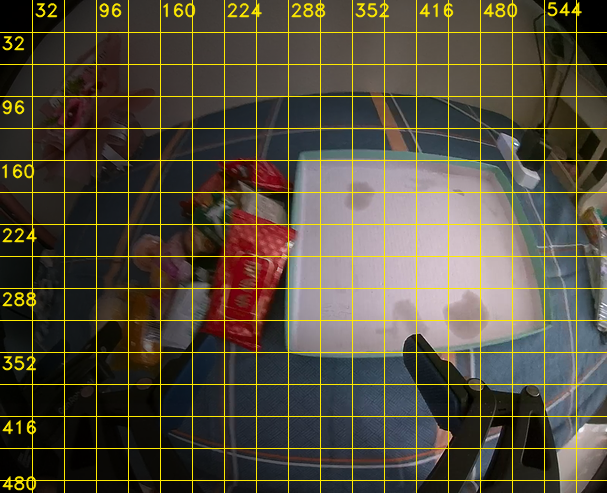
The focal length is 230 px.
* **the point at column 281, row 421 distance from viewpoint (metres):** 0.174
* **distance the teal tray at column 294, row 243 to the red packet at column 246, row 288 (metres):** 0.060
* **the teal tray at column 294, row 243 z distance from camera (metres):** 0.213
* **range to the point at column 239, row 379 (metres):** 0.195
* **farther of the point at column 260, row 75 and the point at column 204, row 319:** point at column 260, row 75
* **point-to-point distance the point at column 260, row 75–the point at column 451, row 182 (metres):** 0.419
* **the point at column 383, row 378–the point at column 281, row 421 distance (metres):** 0.099
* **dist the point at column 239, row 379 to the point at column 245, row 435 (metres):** 0.058
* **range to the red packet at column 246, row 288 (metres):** 0.195
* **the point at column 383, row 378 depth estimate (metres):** 0.180
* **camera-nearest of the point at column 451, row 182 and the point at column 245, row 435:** point at column 245, row 435
